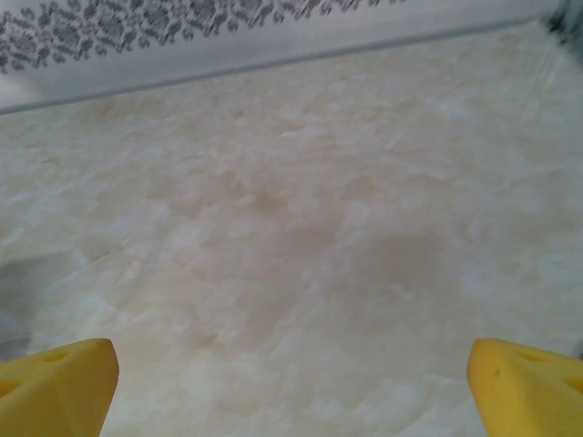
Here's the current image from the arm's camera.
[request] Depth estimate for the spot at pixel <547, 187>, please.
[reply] Relative to the camera, the spot at pixel <547, 187> sits at a depth of 29.6 cm.
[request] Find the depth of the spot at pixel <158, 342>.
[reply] From the lens, the spot at pixel <158, 342> is about 26.8 cm away.
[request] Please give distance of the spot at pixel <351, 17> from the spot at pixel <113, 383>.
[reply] From the spot at pixel <351, 17> to the spot at pixel <113, 383> it is 48.3 cm.
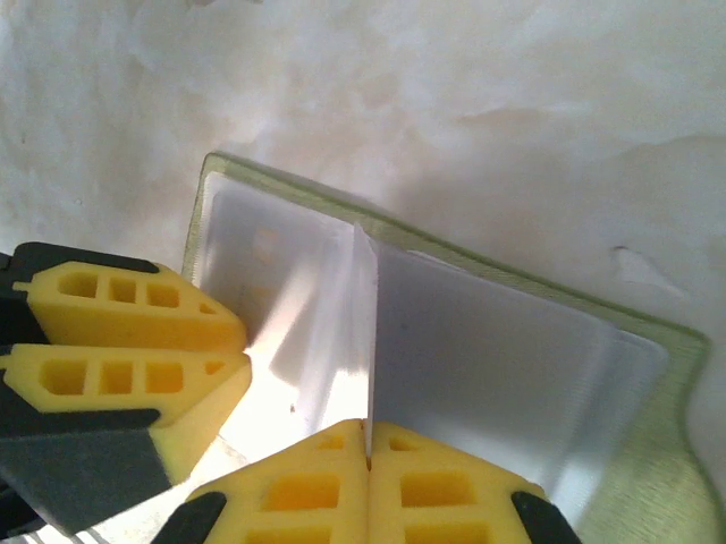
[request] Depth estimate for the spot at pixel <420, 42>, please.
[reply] Relative to the camera, the spot at pixel <420, 42> sits at a depth of 11.9 cm.
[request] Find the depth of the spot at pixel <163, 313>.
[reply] From the lens, the spot at pixel <163, 313> is about 13.7 cm away.
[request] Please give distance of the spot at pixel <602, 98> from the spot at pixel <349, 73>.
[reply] From the spot at pixel <602, 98> to the spot at pixel <349, 73> it is 6.9 cm.
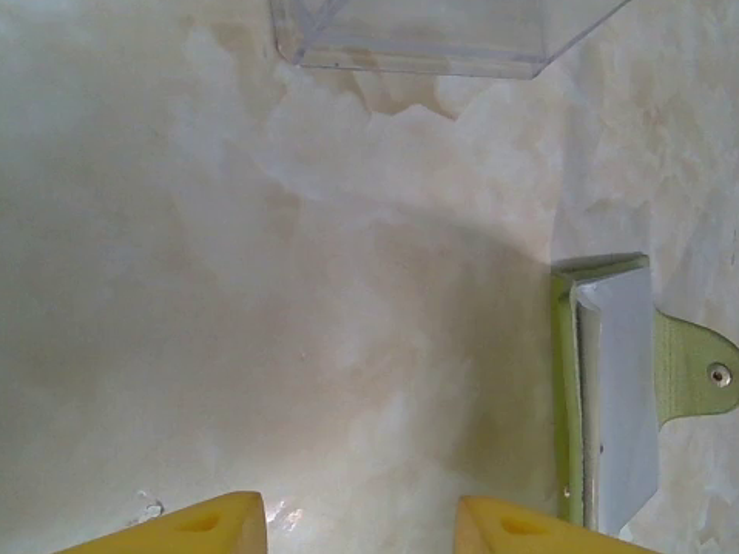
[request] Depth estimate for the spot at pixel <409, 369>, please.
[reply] Relative to the camera, the spot at pixel <409, 369> sits at a depth of 17.0 cm.
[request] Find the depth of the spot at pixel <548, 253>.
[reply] From the lens, the spot at pixel <548, 253> is about 21.9 cm away.
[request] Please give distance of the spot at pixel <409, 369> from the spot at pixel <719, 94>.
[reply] From the spot at pixel <409, 369> to the spot at pixel <719, 94> it is 27.0 cm.
